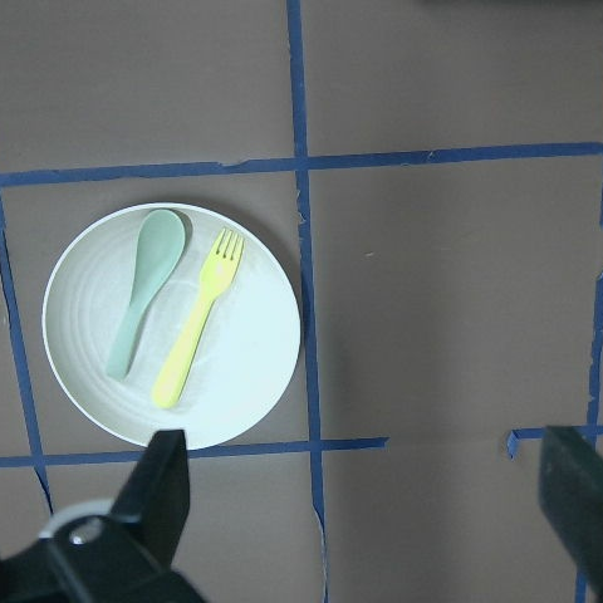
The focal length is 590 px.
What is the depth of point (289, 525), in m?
0.52
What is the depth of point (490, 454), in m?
0.51
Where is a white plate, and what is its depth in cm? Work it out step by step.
Location: (244, 363)
Edge pixels: (43, 326), (299, 326)
Size in pixels = 299 − 43 = 256 px
Real size ≈ 20.2 cm
Distance from the camera = focal length × real size / size in pixels = 590 × 20.2 / 256 = 46.6 cm
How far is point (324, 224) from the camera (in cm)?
46.2
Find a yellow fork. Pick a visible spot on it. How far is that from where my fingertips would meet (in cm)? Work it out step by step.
Where the fingertips would meet: at (362, 442), depth ≈ 15.9 cm
Yellow fork: at (222, 263), depth ≈ 45.8 cm
Ahead = object depth − fingertip depth = 45.8 − 15.9 = 29.9 cm
Right of the fingertips ≈ -8.7 cm
Down from the fingertips ≈ -6.7 cm
Total distance = √(ahead² + right² + down²) = √(29.9² + (-8.7)² + (-6.7)²) = 31.9 cm
